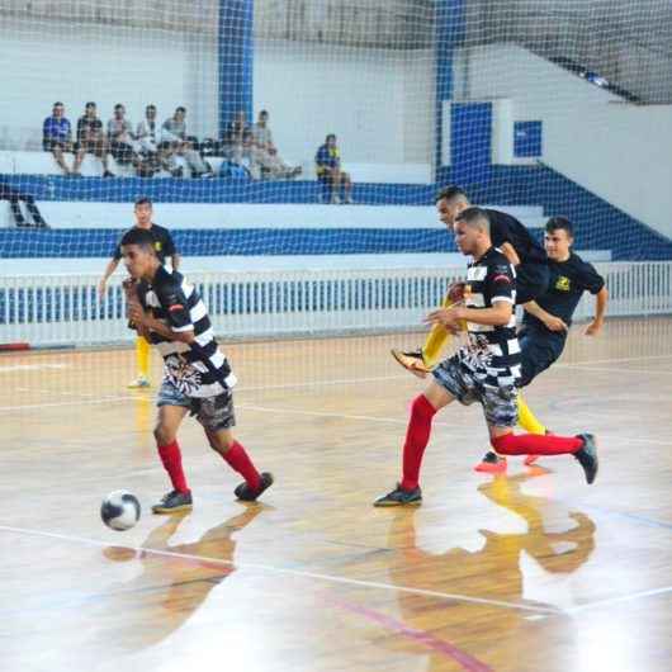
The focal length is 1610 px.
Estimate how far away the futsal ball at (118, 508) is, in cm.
793.8
